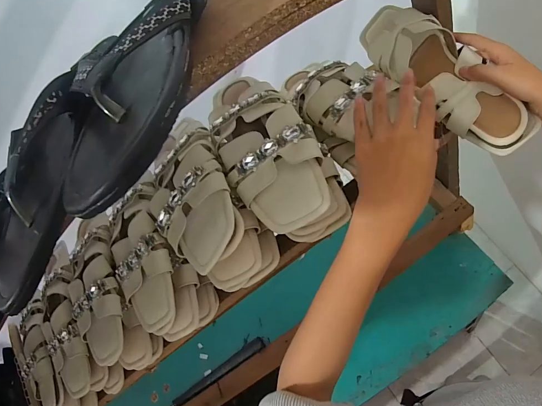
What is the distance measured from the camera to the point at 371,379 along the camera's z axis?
25.44 inches

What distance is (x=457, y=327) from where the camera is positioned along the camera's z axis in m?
0.608

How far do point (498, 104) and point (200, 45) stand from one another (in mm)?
292

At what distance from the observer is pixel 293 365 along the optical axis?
31.1cm

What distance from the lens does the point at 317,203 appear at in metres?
0.316

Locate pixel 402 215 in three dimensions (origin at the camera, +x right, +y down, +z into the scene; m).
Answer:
(0.110, 0.010, 0.271)

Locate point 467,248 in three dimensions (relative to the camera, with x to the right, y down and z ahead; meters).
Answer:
(0.453, 0.108, 0.695)

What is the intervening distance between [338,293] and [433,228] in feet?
1.107

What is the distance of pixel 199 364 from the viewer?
0.877m

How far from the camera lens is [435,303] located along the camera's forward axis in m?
0.656

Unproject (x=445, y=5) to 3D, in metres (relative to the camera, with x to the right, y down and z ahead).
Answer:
(0.190, -0.246, 0.323)

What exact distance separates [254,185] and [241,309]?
59.6cm

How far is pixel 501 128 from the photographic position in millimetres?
282

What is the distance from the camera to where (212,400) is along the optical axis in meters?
0.590

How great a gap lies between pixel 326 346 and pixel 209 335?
677 millimetres

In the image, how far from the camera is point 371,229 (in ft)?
0.915
